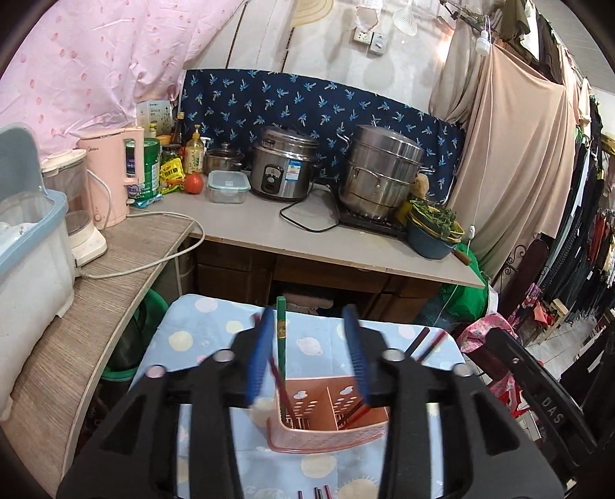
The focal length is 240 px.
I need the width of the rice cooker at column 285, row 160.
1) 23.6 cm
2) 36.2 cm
1

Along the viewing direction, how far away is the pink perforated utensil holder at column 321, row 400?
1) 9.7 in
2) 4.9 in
1

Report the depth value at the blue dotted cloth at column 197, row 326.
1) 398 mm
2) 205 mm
1

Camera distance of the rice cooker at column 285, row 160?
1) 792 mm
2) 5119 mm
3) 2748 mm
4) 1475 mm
1

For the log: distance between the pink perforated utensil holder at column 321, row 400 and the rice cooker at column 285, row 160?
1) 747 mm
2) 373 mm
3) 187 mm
1

